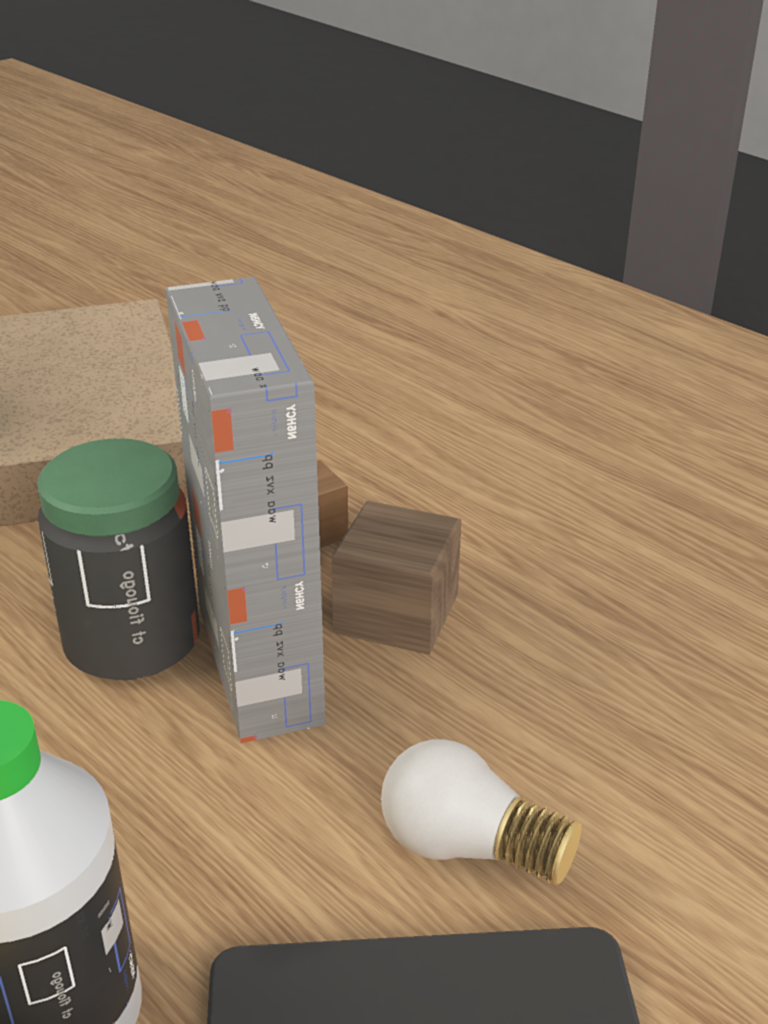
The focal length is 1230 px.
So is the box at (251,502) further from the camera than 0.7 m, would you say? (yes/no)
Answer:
no
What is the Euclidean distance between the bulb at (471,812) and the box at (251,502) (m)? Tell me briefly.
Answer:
roughly 0.144 m
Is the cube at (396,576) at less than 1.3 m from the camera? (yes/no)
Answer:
yes
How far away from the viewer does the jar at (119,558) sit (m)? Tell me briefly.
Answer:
Looks like 0.528 m.
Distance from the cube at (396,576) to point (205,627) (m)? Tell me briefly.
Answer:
0.104 m or so.
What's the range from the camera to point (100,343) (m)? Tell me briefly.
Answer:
Around 0.772 m.
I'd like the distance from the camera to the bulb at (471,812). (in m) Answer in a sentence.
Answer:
It's about 0.462 m away.
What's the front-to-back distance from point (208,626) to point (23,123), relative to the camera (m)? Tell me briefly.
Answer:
Around 0.680 m, I think.
